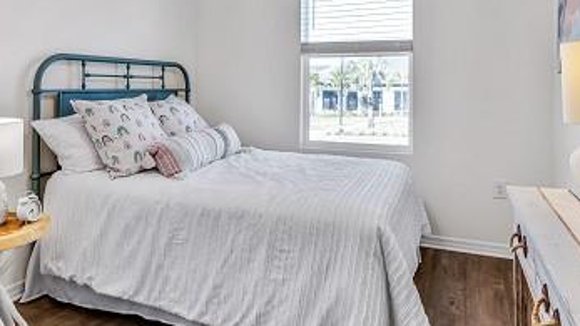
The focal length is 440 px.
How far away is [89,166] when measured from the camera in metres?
2.54

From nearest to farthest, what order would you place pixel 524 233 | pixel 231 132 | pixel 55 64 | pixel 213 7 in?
pixel 524 233 < pixel 55 64 < pixel 231 132 < pixel 213 7

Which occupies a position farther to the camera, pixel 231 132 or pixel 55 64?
pixel 231 132

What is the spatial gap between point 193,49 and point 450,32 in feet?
7.50

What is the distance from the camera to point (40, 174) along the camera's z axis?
2663 mm

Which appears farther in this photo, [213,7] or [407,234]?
[213,7]

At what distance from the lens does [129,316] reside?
8.01 feet

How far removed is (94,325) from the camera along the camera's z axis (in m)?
2.36

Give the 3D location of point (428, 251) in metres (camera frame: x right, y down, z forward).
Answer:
(1.04, 0.65, 3.45)

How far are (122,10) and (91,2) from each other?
0.32 metres

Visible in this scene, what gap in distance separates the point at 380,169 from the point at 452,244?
1.17 metres

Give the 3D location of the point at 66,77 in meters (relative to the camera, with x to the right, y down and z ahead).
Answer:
(-1.48, -0.56, 2.80)

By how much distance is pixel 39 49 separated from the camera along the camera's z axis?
258 centimetres

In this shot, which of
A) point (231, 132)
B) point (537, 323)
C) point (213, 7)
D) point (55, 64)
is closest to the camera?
point (537, 323)

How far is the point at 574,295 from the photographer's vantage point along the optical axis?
862 millimetres

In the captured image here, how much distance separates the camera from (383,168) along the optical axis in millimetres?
2792

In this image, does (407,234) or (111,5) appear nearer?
(407,234)

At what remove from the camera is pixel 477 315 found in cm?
251

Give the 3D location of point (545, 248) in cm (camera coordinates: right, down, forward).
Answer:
(60, 20, 109)

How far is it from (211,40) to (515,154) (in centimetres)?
274

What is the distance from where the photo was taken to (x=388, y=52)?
3.49m

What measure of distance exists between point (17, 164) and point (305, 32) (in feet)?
8.08

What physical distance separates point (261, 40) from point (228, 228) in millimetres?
2269
